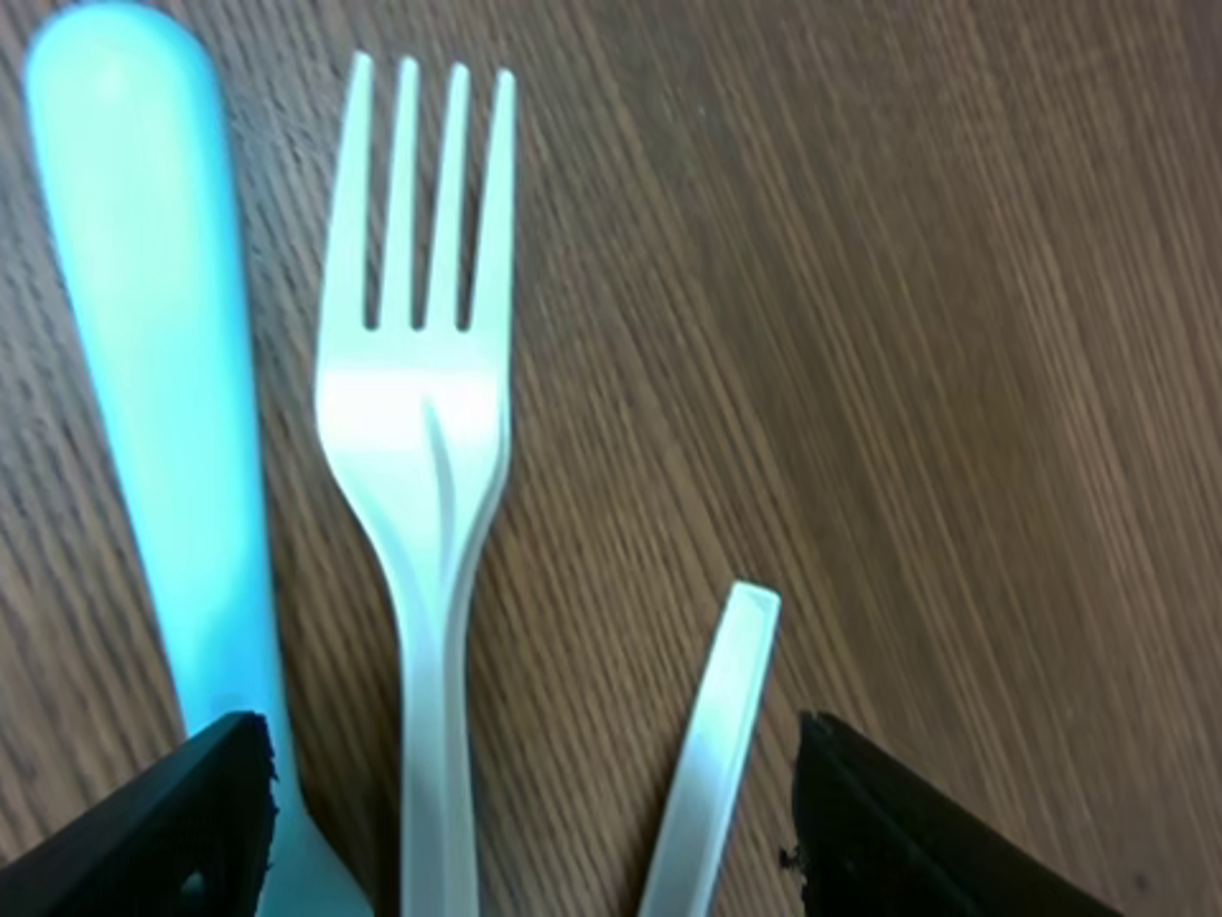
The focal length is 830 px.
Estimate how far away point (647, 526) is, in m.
0.129
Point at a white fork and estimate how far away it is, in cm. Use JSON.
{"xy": [411, 380], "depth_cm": 11.1}
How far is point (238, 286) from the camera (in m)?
0.106
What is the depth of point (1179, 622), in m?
0.168
